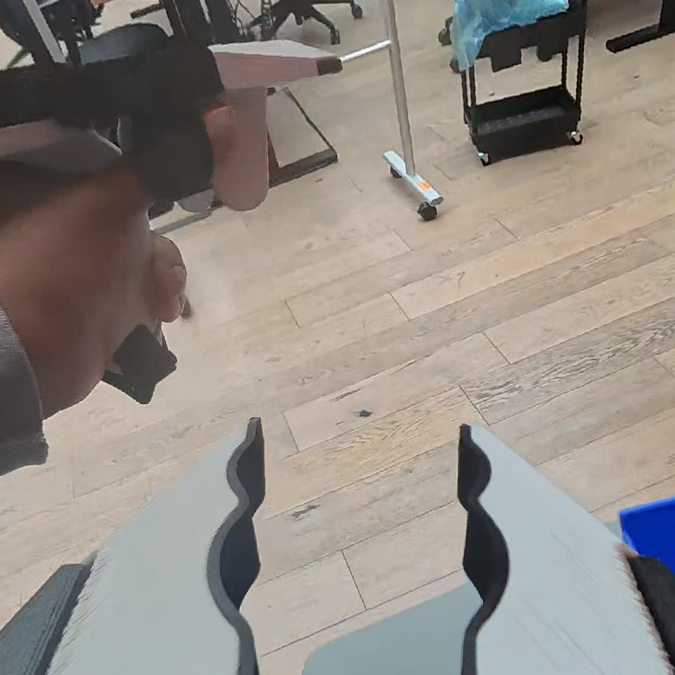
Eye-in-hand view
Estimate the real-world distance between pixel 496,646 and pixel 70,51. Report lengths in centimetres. Estimated: 300.0 cm.
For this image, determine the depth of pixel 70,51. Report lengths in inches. Close to 106.3 in.
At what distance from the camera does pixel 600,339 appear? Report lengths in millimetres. About 1650 mm.
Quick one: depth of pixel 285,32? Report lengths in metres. Around 4.295 m.
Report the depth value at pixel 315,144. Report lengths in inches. Pixel 315,144 sits about 118.4 in away.
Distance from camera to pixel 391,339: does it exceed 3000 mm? no
